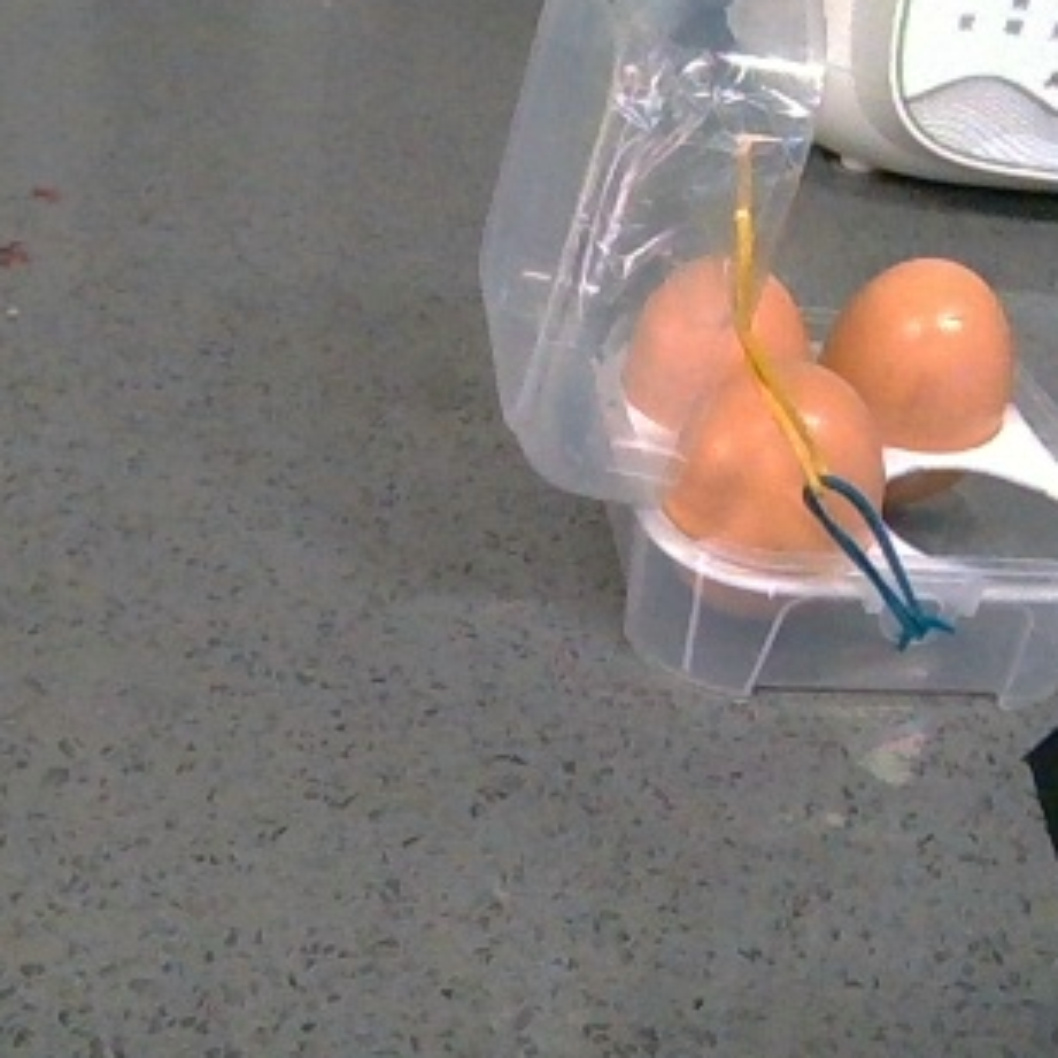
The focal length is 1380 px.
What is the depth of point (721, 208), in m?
0.243
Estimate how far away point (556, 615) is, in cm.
29.5
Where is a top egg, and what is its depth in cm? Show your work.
Position in the image: (921, 342)
Endpoints: (874, 281), (990, 436)
Size in the image = sqrt((990 - 874)^2 + (436 - 281)^2) = 194 px
Actual size: about 4.2 cm
Depth = focal length * actual size / size in the image = 1380 * 4.2 / 194 = 29.9 cm
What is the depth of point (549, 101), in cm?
27.0
